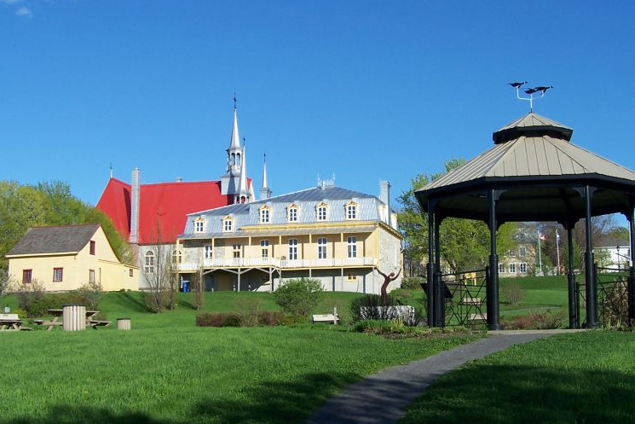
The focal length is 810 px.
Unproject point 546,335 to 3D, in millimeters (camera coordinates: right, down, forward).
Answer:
(4591, 2477, 16159)

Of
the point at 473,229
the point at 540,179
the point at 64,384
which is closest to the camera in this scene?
the point at 64,384

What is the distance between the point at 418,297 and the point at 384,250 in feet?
38.1

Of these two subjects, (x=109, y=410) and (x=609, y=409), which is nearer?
(x=609, y=409)

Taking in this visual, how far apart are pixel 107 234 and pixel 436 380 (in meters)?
64.5

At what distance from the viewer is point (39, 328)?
2845 centimetres

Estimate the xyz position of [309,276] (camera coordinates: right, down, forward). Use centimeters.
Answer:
(-59, 507, 6376)

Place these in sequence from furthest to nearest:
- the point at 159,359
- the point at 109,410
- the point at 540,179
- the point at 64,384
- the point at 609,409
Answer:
1. the point at 540,179
2. the point at 159,359
3. the point at 64,384
4. the point at 109,410
5. the point at 609,409

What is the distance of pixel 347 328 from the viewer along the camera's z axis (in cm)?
2160

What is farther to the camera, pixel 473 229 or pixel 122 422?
pixel 473 229

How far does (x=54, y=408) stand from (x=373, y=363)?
16.9ft

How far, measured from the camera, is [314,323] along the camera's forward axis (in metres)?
26.7

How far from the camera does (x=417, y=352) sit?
1426cm

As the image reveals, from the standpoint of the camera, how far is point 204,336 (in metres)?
18.5

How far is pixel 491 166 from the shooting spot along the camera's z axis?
18167mm

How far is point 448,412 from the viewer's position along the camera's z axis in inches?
341

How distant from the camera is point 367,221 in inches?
2560

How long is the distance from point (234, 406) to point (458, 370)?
142 inches

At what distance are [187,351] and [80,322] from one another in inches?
441

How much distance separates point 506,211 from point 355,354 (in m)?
10.5

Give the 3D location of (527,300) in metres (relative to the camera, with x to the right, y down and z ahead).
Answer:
(13.74, 5.81, 52.91)

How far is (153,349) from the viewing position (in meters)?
15.9

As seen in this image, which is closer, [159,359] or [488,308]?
[159,359]
